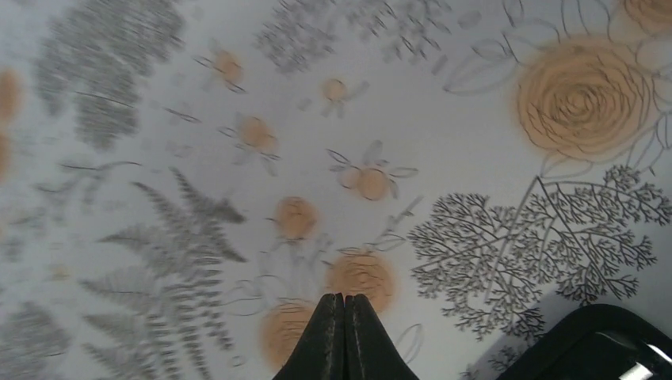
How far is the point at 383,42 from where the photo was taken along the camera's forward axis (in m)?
0.14

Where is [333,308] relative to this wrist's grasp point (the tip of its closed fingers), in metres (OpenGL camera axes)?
(-0.003, 0.007, 0.016)

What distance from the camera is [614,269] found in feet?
0.38

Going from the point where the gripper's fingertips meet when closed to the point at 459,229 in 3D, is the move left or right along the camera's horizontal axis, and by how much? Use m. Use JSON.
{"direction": "right", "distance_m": 0.044}

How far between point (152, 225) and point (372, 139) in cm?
12.4

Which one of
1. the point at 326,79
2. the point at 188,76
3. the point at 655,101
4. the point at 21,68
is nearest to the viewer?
the point at 655,101

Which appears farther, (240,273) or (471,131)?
(240,273)

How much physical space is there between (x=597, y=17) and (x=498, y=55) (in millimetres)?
31

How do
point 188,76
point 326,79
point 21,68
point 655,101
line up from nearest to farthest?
point 655,101 → point 326,79 → point 188,76 → point 21,68

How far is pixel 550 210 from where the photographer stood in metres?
0.12

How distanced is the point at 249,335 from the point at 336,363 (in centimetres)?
11.5

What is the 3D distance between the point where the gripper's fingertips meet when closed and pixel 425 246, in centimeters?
5.2

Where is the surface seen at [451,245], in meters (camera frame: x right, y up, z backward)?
(0.044, -0.021, -0.131)

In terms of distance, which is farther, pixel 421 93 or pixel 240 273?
pixel 240 273

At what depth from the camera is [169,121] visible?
0.568ft

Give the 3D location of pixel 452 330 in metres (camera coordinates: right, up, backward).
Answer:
(0.045, -0.055, -0.132)

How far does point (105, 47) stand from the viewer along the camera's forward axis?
0.610 feet

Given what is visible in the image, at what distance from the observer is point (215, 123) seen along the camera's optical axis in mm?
164

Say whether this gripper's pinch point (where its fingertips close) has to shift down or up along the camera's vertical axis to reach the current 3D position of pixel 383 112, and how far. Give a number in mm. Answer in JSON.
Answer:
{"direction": "up", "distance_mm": 65}

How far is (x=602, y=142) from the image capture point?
114 millimetres

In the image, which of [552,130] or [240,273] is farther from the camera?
[240,273]

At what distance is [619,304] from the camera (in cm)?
11.4

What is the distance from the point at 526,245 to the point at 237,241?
0.401 feet

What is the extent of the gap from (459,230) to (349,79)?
75 millimetres

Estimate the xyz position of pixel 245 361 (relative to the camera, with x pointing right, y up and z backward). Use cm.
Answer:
(-4.4, -8.3, -16.4)

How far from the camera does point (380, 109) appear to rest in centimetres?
13.8

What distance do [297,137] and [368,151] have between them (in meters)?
0.03
